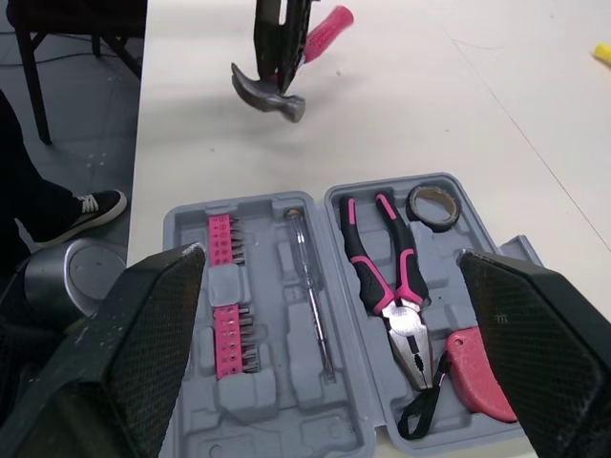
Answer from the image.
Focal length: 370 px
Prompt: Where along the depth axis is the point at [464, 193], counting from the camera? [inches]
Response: Depth: 12.0 inches.

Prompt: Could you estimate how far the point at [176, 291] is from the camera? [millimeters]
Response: Roughly 80 millimeters.

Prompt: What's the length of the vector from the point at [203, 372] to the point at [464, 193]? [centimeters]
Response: Roughly 24.0 centimeters.

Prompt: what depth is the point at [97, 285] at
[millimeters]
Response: About 345 millimeters from the camera.

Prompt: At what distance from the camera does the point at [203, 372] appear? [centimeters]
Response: Around 23.4 centimeters.

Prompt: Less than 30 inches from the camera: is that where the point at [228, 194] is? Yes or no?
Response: Yes.

